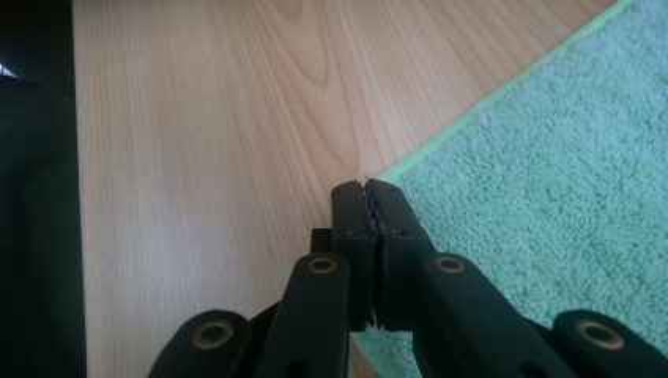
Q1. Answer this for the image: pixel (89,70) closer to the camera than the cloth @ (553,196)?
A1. no

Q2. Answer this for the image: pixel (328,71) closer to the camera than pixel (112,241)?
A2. no

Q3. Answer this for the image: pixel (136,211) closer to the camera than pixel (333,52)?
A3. yes

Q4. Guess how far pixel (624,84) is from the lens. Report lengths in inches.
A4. about 5.1 inches

